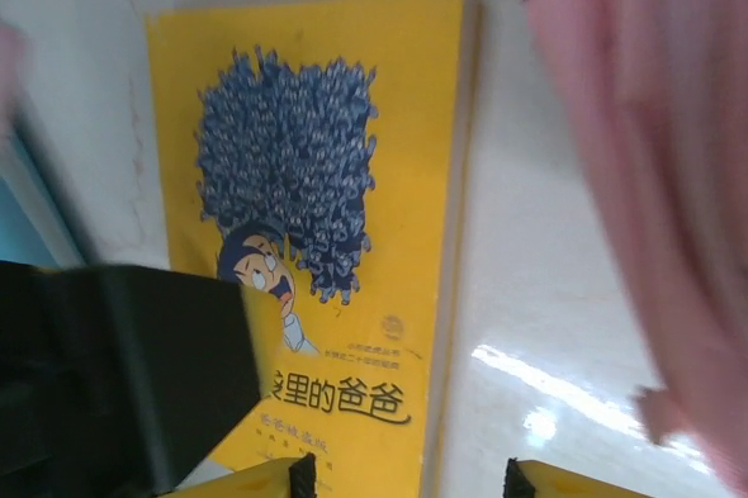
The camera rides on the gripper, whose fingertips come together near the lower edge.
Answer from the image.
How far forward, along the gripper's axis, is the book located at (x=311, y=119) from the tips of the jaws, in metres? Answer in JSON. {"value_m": 0.116}
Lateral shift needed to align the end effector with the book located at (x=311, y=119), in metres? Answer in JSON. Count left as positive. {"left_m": 0.035}
